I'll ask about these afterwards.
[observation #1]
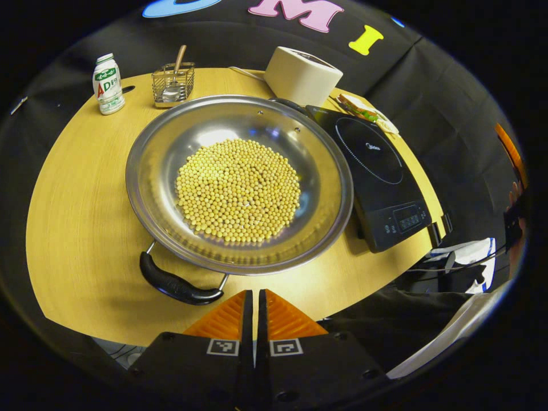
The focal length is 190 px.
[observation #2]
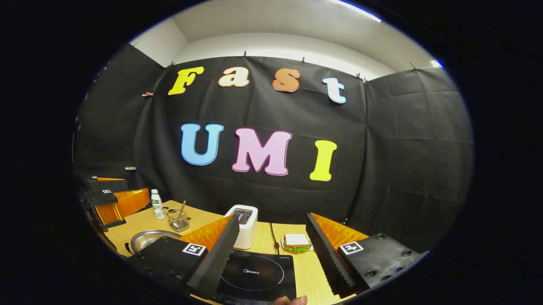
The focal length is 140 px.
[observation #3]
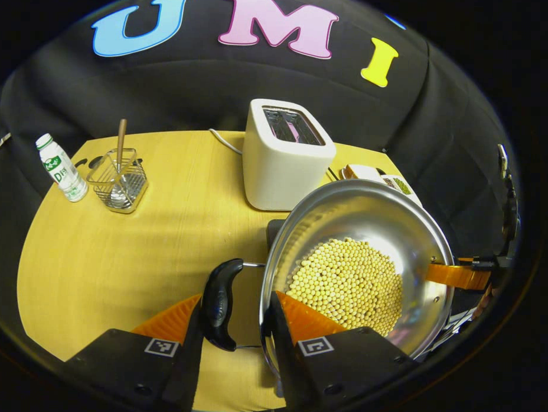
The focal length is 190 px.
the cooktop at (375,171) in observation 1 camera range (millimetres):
308
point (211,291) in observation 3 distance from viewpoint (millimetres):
102
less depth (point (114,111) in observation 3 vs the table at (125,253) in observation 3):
table at (125,253) in observation 3
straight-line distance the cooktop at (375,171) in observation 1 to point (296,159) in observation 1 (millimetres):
164
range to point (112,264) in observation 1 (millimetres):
156
